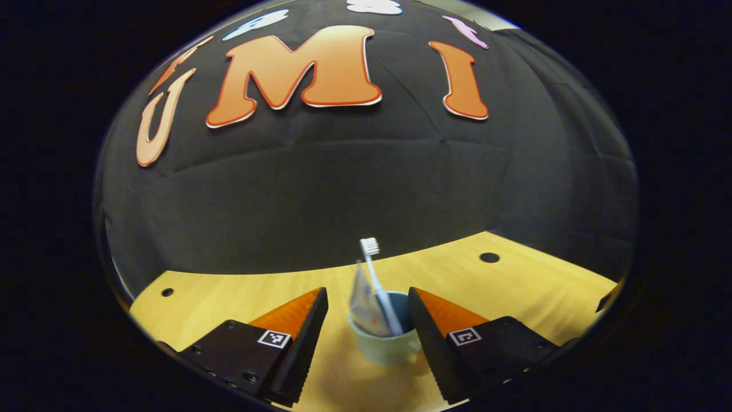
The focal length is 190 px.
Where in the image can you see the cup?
[384,343]

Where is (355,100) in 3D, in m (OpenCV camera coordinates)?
(-0.021, -0.258, 0.318)

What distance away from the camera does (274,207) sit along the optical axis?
0.37m

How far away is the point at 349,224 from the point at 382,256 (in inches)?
6.09

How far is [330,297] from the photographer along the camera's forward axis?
35.5cm

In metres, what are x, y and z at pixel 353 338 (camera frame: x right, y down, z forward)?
(-0.021, 0.248, 0.237)

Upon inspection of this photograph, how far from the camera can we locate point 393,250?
1.656ft

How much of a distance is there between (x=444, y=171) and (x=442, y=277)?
1.010ft

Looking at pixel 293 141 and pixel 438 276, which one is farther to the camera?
pixel 438 276

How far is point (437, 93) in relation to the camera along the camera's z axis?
352 millimetres

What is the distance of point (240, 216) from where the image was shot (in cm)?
35.7

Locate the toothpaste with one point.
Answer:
[361, 303]

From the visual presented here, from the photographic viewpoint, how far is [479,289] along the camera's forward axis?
320 millimetres

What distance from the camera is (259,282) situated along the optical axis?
1.272 feet

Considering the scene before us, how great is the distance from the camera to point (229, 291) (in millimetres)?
325

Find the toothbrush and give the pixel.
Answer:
[374,274]

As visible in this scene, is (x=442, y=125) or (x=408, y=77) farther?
(x=442, y=125)

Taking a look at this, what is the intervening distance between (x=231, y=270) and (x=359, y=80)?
25.40 inches

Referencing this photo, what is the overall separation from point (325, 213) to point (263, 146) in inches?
8.58

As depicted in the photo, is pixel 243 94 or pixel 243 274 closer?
pixel 243 94
